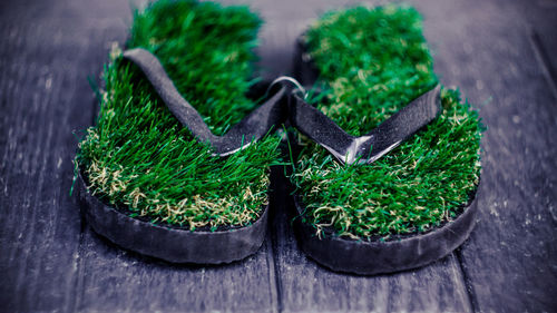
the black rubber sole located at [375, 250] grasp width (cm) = 9.3
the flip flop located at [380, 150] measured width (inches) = 4.3
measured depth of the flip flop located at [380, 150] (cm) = 47.7
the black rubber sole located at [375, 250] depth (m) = 0.454
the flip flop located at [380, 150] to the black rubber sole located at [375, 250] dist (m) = 0.059
